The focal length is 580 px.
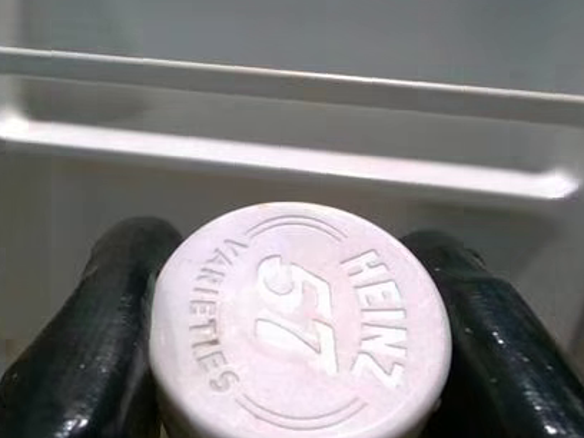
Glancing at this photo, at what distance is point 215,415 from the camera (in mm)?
60

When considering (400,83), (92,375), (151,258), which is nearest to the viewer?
(92,375)

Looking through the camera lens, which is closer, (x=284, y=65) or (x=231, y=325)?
(x=231, y=325)

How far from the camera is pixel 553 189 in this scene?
27.8 cm

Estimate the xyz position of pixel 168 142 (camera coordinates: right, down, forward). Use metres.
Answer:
(-0.064, -0.039, 0.289)

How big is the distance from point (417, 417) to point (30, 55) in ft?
0.87

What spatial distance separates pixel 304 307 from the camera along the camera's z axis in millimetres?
68

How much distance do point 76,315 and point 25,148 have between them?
0.26 metres

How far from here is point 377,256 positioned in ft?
0.24

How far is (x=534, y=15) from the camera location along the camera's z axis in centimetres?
28.0

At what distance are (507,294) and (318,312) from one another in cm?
2.5

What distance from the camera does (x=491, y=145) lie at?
11.03 inches

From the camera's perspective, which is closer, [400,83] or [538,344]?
[538,344]

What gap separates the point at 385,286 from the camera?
70mm

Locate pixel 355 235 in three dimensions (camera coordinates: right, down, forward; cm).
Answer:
(0.8, 0.2, 7.7)

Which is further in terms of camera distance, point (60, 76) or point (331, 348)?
point (60, 76)

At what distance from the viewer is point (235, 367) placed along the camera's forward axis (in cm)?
6.3

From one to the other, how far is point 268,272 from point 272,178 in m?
0.22

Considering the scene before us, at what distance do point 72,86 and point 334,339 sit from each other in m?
0.26

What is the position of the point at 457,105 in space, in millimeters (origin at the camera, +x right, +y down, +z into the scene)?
(74, -52, 269)

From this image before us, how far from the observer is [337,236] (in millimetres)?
76

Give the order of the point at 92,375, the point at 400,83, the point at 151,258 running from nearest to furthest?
the point at 92,375 < the point at 151,258 < the point at 400,83

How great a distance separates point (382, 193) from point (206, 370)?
230 mm
